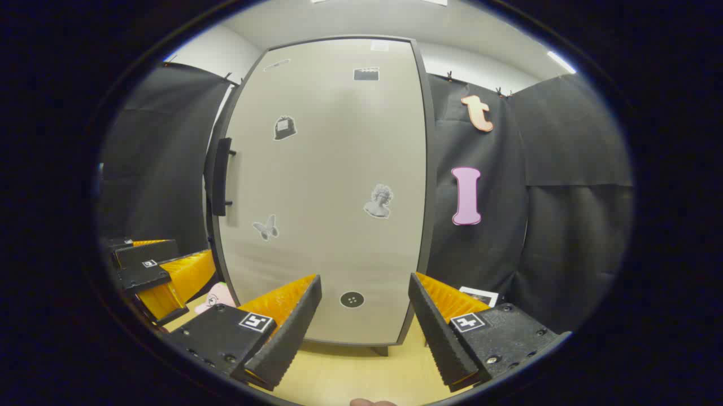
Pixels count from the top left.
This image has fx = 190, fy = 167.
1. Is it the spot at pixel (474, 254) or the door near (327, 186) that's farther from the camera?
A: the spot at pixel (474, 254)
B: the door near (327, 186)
A
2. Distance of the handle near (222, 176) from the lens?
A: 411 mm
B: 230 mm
B
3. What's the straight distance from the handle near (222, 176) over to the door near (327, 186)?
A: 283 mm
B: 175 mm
B
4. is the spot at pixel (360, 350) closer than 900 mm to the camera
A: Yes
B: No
A
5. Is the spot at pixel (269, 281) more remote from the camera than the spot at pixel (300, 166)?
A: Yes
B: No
A
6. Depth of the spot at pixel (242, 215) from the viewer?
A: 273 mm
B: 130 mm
A
